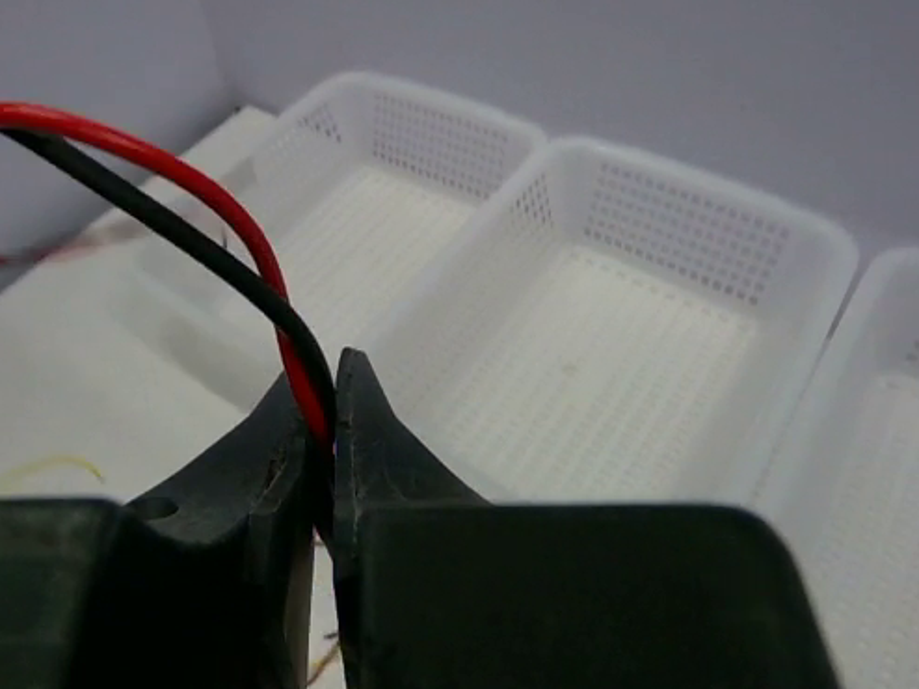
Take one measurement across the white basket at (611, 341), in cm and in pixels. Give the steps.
Real span ≈ 25.7 cm
Edges: (442, 261), (785, 416)
Apparent span = √((785 - 442)² + (416 - 261)²) = 376 px
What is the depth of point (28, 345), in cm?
73.2
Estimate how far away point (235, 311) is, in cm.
72.0
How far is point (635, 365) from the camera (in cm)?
61.5
